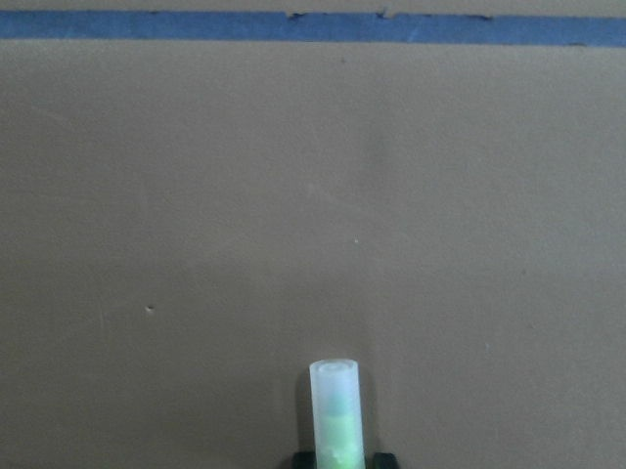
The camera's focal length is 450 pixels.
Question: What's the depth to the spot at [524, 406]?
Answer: 15.2 cm.

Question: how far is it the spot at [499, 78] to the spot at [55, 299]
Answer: 16.8 cm.

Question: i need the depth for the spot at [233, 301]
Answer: 15.4 cm.

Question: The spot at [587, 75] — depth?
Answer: 15.1 cm.

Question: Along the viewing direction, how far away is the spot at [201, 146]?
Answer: 15.4 cm.

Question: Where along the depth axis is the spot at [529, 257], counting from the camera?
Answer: 15.2 cm.

